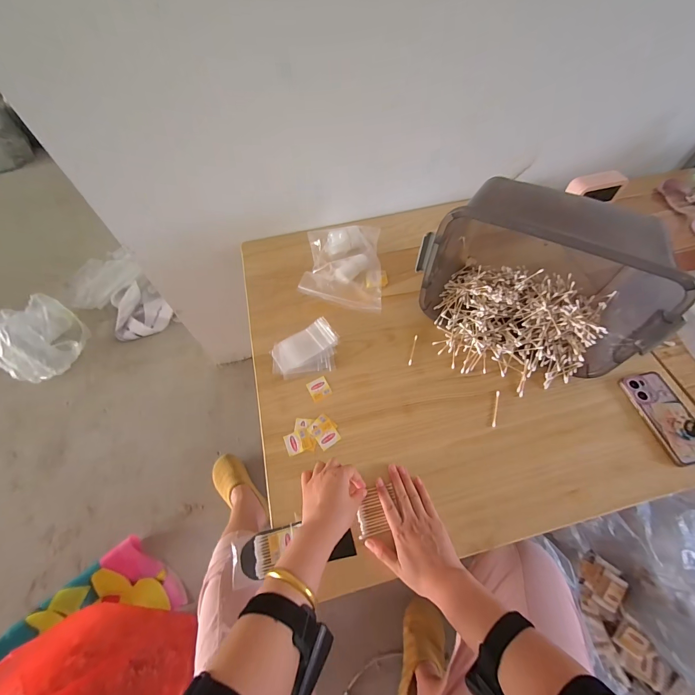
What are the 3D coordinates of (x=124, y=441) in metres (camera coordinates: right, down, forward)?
(-0.757, 0.321, 1.098)

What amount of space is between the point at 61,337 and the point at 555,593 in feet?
5.527

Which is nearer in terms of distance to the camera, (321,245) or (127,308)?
(321,245)

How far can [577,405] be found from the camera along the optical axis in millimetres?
591

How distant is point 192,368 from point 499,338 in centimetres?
107.2

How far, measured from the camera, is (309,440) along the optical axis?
22.76 inches

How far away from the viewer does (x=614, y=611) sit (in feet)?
2.362

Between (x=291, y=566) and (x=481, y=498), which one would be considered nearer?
(x=291, y=566)

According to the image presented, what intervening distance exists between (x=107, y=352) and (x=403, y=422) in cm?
122.8

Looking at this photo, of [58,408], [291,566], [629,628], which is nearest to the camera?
[291,566]

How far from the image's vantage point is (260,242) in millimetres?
810

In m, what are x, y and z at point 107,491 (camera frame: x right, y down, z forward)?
(-0.768, 0.461, 1.035)

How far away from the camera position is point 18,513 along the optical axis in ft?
3.141

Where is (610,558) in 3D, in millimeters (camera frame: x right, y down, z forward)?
(632, 507, 776)

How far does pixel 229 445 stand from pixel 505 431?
894 mm

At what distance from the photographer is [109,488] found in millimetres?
1041

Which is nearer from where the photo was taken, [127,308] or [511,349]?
[511,349]

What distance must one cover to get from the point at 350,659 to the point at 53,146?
128.1 cm

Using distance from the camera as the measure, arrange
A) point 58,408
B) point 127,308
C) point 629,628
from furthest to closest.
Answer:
point 127,308
point 58,408
point 629,628

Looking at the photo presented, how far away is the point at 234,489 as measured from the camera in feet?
3.025

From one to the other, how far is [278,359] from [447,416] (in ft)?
1.132

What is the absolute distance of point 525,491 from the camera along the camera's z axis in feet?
1.703

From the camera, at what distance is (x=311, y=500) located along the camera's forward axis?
461 mm
